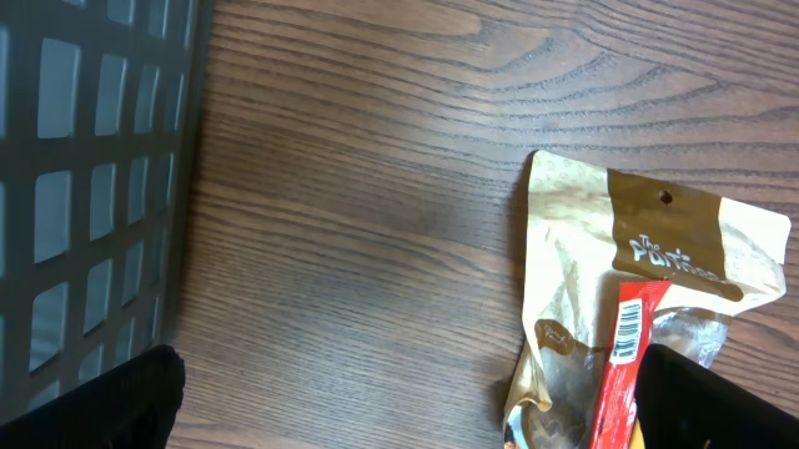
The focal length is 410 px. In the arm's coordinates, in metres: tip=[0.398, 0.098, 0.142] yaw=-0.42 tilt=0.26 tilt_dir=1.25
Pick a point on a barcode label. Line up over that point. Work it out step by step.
Barcode label: pixel (628, 322)
Spot straight below the gripper: (406, 233)
Offset right in the picture ≈ 0.110 m
Offset up in the picture ≈ -0.034 m
Picture right, in the arm's axes = (cos(yaw), sin(yaw)) = (cos(-0.42), sin(-0.42)) = (0.913, -0.408)
Picture up, in the arm's axes = (-sin(yaw), cos(yaw)) = (0.408, 0.913)
Move = offset right · picture right + offset up · picture up = 0.110 · (0.913, -0.408) + (-0.034) · (0.408, 0.913) = (0.087, -0.076) m
New position = tip + move = (0.398, 0.098) + (0.087, -0.076) = (0.485, 0.022) m
Distance to move = √(0.087² + (-0.076)²) = 0.116 m
Lined up before the move (within 0.02 m)? 0.116 ≥ 0.02, so no
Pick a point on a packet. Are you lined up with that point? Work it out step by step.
Packet: pixel (622, 226)
Spot straight below the gripper: (406, 233)
Offset right in the picture ≈ 0.111 m
Offset up in the picture ≈ 0.010 m
Picture right, in the arm's axes = (cos(yaw), sin(yaw)) = (cos(-0.42), sin(-0.42)) = (0.913, -0.408)
Picture up, in the arm's axes = (-sin(yaw), cos(yaw)) = (0.408, 0.913)
Move = offset right · picture right + offset up · picture up = 0.111 · (0.913, -0.408) + 0.010 · (0.408, 0.913) = (0.105, -0.036) m
New position = tip + move = (0.398, 0.098) + (0.105, -0.036) = (0.503, 0.062) m
Distance to move = √(0.105² + (-0.036)²) = 0.111 m
Lined up (within 0.02 m)? 0.111 ≥ 0.02, so no
